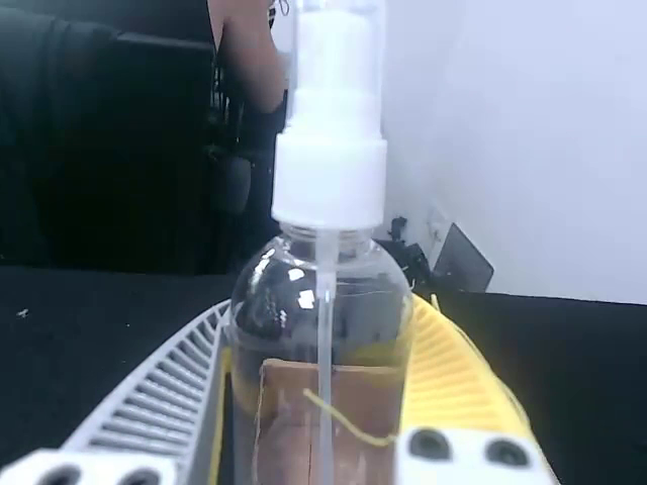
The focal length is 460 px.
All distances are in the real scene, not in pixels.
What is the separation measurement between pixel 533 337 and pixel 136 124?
49.8cm

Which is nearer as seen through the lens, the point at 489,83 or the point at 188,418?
the point at 188,418

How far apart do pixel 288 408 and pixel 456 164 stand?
1629mm

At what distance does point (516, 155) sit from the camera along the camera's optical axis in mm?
1253

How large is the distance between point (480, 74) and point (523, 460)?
1578 millimetres

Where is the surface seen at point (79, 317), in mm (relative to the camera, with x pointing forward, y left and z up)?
(362, 182, -64)

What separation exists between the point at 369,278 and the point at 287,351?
0.024 m

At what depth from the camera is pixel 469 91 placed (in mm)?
1532

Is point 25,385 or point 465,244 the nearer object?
point 25,385

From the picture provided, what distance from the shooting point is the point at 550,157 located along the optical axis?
110.8 centimetres

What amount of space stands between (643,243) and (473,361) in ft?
3.006

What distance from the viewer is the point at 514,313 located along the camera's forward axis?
47.6 centimetres

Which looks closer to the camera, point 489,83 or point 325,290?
point 325,290

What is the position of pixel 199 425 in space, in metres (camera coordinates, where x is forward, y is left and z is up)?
(0.086, 0.021, -0.035)

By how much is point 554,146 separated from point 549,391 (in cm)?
87.5

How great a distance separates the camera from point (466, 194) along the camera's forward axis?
1533 millimetres

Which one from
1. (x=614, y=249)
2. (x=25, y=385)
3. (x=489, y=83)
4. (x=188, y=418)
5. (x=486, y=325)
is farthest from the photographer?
(x=489, y=83)

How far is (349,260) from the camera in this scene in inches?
3.98

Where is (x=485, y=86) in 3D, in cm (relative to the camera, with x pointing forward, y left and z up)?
(143.4, -54.2, 46.6)

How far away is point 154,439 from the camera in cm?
8.1

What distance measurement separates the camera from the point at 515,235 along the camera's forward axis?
4.098 ft

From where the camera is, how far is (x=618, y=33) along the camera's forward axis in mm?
905

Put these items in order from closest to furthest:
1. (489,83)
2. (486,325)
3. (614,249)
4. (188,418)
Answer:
1. (188,418)
2. (486,325)
3. (614,249)
4. (489,83)
